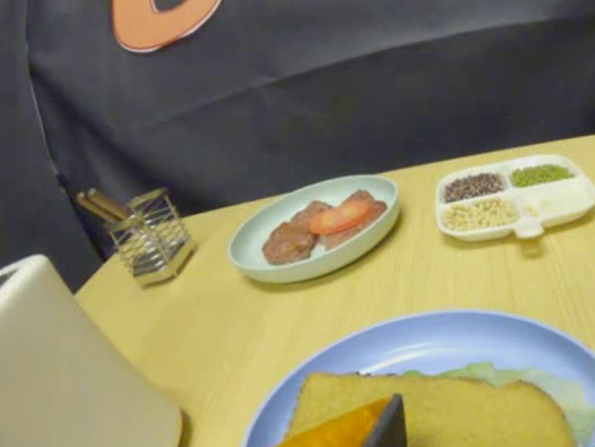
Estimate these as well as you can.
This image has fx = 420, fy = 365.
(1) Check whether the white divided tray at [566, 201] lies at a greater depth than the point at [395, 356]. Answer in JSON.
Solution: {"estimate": true}
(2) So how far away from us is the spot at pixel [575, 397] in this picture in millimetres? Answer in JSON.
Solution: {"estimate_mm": 153}
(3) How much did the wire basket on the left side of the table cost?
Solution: I can't tell its price from a photo.
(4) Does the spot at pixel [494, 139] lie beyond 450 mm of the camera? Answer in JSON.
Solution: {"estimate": true}
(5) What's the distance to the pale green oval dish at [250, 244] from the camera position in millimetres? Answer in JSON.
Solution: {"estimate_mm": 513}
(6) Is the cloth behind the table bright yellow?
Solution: No, the cloth behind the table is dark.
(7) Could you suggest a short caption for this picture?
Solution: Dishes of food on a wooden table
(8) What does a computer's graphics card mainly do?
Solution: It mainly processes and renders the images shown on a screen.
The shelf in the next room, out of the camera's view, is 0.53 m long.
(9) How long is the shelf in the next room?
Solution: The shelf in the next room is 0.53 m long.
